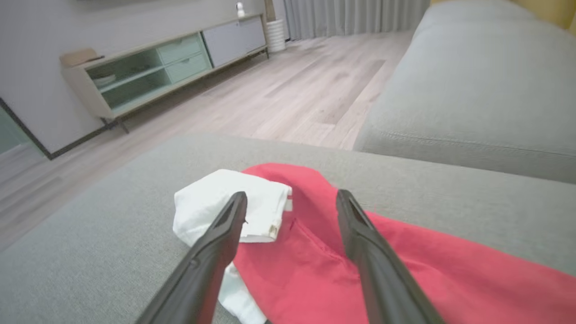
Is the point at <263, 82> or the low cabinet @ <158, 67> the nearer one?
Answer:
the low cabinet @ <158, 67>
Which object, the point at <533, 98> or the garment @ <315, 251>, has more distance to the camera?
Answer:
the point at <533, 98>
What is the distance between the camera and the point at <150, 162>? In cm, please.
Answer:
44.0 centimetres
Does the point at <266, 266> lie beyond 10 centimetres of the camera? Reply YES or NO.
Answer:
YES
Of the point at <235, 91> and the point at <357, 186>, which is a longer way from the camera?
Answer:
the point at <235, 91>
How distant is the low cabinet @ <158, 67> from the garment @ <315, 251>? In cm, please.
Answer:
212.2 centimetres
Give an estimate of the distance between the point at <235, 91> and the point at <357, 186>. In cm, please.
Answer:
196.2 centimetres
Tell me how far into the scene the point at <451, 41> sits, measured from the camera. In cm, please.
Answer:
73.6 centimetres
